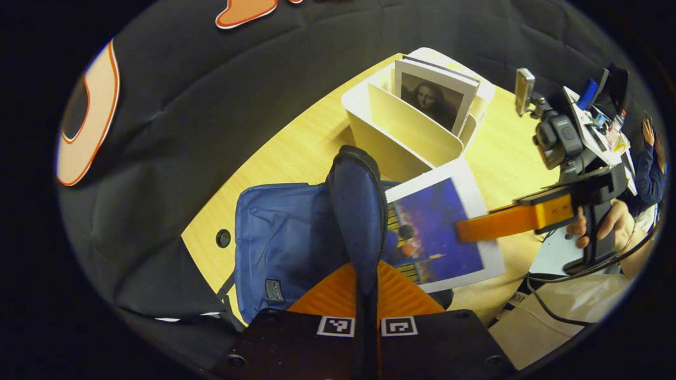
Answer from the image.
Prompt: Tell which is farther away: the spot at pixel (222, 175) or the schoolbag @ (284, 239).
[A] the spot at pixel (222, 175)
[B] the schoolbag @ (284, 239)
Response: A

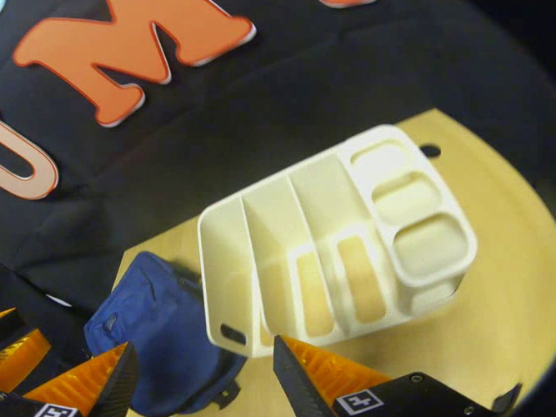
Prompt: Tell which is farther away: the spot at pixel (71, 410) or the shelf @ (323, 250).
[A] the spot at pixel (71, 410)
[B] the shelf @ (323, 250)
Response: B

